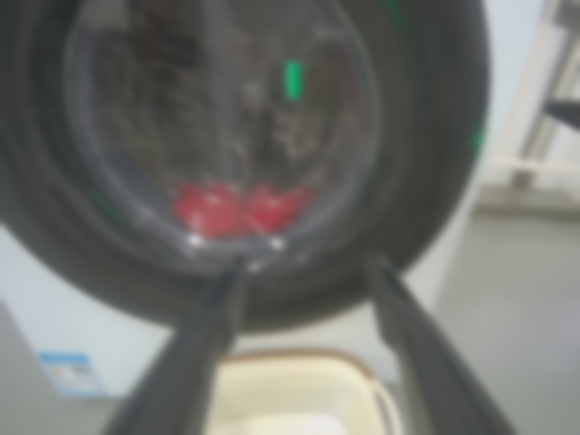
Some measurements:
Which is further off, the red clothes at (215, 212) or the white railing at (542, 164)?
The white railing.

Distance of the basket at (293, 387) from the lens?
476 mm.

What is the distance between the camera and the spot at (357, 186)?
334 mm.

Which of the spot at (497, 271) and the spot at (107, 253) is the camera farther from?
The spot at (497, 271).

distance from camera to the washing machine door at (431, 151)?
273 mm.

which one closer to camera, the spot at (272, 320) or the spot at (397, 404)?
The spot at (272, 320).

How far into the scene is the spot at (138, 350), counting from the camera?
439 mm.

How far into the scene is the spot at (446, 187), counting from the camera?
284 mm.

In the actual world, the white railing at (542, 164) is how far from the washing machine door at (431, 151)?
1375 mm.

